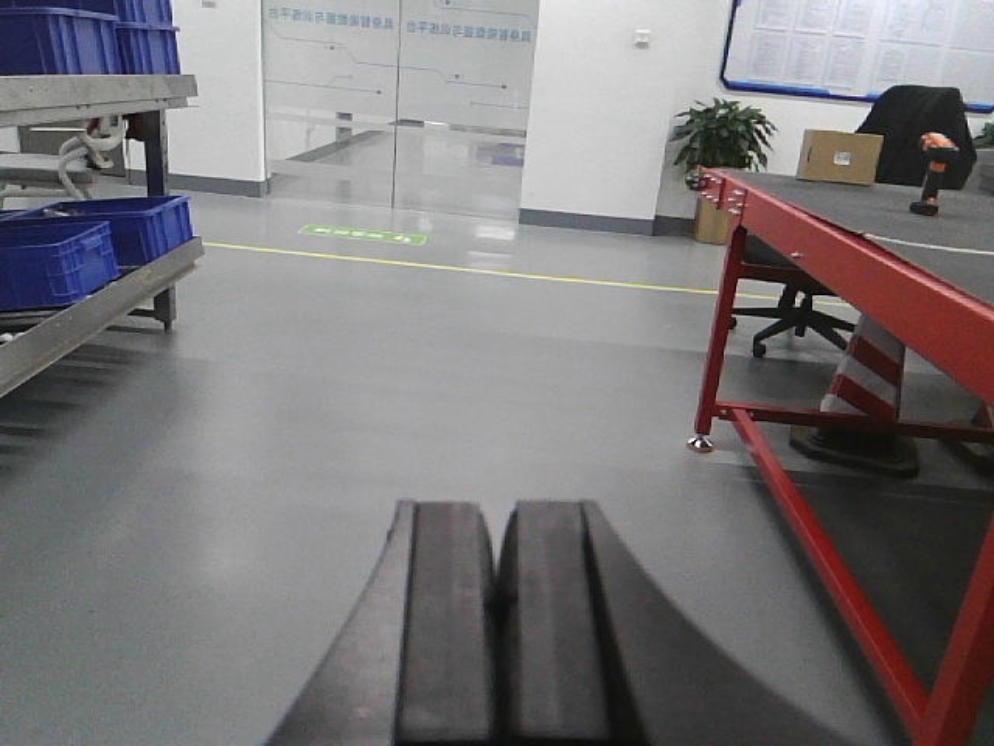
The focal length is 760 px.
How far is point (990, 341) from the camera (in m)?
0.96
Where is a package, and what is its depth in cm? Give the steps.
Pixel: (833, 156)
Endpoints: (800, 153), (876, 160)
Apparent size = √((876 − 800)² + (160 − 153)²) = 76 px
Actual size ≈ 23.5 cm
Distance from the camera = focal length × actual size / apparent size = 760 × 23.5 / 76 = 235.0 cm
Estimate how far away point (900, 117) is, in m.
3.11
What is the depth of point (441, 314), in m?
3.30
